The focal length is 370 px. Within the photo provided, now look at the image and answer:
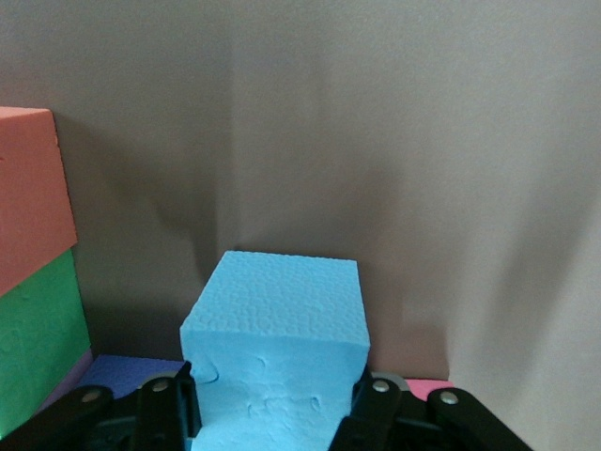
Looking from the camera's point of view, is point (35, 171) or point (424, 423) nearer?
point (424, 423)

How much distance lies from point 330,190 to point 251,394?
84 millimetres

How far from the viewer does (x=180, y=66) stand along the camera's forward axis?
137mm

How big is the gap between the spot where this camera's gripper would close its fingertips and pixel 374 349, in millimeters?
52

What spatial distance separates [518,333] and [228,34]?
189 millimetres

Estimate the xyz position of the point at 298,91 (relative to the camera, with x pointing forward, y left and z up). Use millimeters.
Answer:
(140, 2, 53)

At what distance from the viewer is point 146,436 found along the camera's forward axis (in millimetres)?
85

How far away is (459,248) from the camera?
163 mm

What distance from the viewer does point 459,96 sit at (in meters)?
0.14

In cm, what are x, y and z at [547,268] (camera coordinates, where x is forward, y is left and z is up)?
(16.6, -11.2, -1.8)

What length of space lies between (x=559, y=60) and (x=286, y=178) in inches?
4.37

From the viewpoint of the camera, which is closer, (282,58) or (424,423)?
(424,423)

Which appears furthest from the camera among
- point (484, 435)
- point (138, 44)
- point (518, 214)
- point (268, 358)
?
point (518, 214)

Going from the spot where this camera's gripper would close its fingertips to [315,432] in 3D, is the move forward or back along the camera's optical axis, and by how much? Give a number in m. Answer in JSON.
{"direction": "back", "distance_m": 0.040}

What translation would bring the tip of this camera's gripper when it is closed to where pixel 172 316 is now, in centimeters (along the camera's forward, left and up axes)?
(1.8, 5.5, 1.9)

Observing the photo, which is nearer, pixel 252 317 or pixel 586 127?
pixel 252 317

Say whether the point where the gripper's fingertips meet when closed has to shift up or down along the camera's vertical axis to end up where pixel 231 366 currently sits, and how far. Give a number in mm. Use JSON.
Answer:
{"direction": "up", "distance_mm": 18}

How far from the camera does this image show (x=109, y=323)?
7.27 inches

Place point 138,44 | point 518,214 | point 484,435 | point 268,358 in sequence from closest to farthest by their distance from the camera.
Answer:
point 484,435 < point 268,358 < point 138,44 < point 518,214

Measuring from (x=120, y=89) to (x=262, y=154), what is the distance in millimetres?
60

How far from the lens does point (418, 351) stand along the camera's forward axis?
186 millimetres

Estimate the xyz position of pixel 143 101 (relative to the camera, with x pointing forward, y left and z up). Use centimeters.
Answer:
(14.3, 6.3, 5.1)

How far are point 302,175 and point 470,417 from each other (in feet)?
0.34

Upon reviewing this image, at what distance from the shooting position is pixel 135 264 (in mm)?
171

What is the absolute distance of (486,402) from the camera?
0.20 metres

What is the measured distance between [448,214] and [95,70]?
0.506 feet

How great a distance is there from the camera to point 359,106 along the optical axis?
0.14 meters
